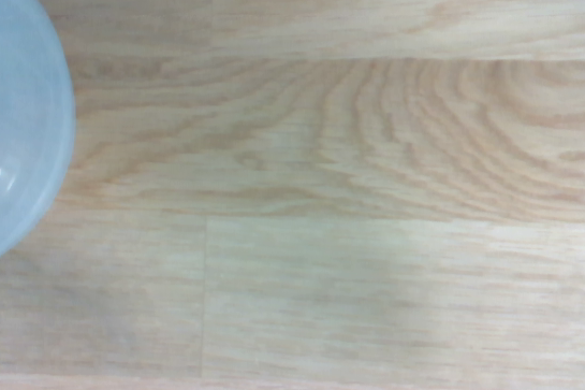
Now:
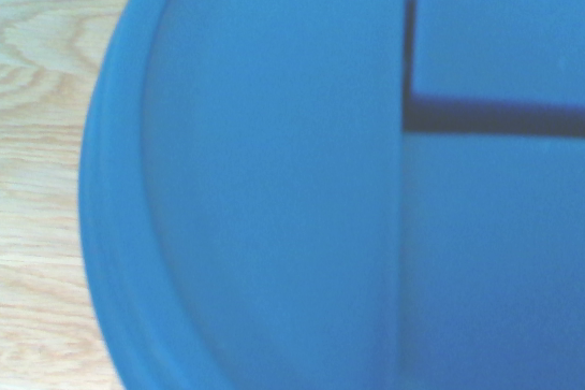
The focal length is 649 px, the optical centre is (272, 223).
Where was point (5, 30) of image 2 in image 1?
out of view
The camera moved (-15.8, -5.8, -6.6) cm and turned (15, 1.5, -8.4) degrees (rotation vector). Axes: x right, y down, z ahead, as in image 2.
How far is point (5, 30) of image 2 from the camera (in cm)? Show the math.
Same point in image 1: out of view, so can't triangulate
Estimated depth ≈ 35.0 cm
